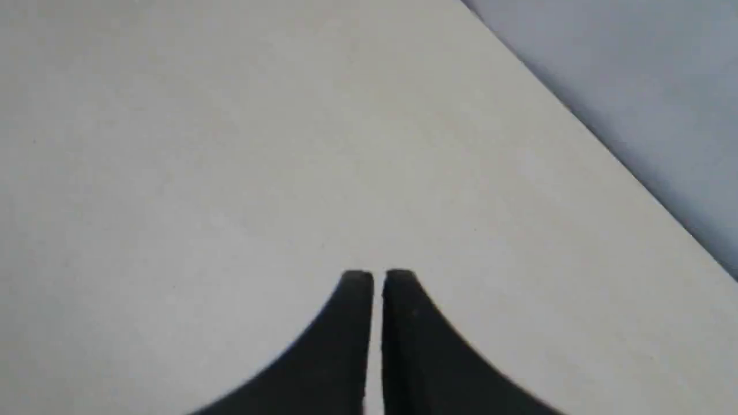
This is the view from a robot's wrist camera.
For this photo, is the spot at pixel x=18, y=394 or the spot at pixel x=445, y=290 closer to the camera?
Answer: the spot at pixel x=18, y=394
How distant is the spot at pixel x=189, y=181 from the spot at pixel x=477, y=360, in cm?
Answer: 40.2 cm
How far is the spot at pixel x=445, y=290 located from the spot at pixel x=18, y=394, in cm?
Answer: 34.3 cm
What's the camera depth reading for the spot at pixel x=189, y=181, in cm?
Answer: 44.1 cm
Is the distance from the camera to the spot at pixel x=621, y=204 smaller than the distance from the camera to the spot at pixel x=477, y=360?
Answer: no
